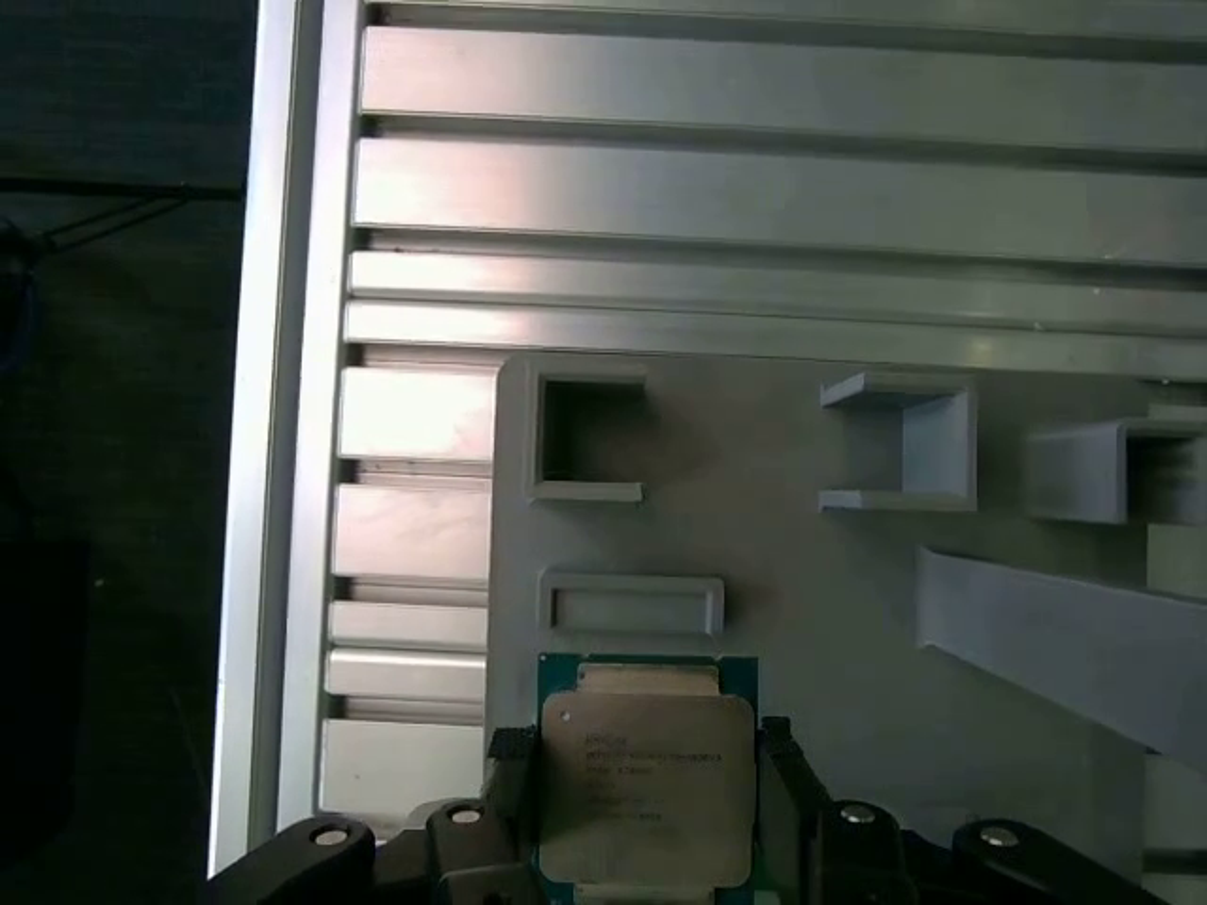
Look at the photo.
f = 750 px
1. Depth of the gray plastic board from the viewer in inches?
9.7 inches
